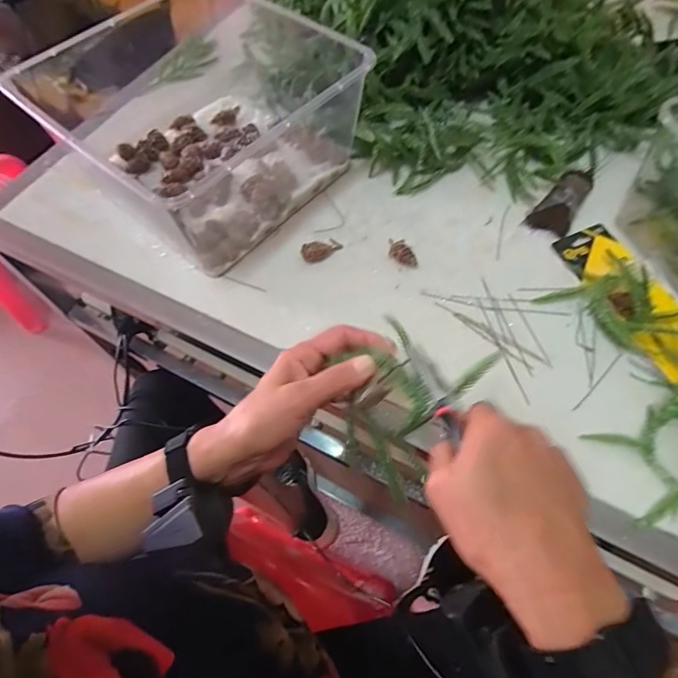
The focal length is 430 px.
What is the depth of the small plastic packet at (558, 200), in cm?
55.0
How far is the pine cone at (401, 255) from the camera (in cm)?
51.9
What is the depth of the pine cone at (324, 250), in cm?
52.3
